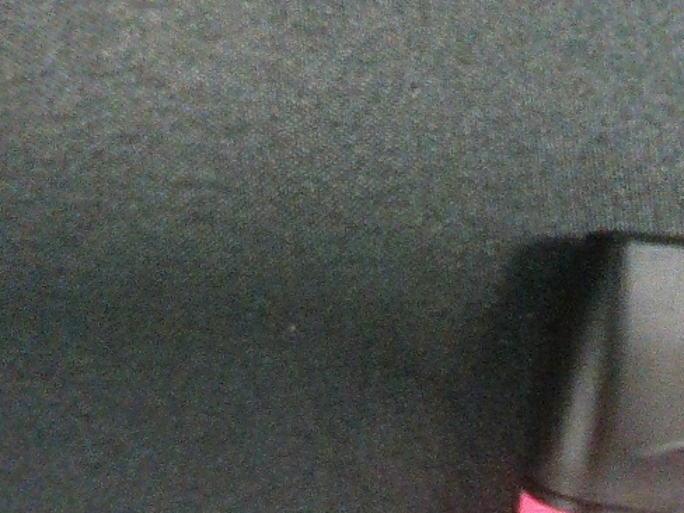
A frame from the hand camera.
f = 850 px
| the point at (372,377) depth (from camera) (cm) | 10.8 |
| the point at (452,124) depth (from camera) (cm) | 10.8 |
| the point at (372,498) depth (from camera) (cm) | 10.8 |
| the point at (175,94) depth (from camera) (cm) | 11.0 |
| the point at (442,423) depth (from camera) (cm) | 10.7 |
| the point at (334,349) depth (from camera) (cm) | 10.8 |
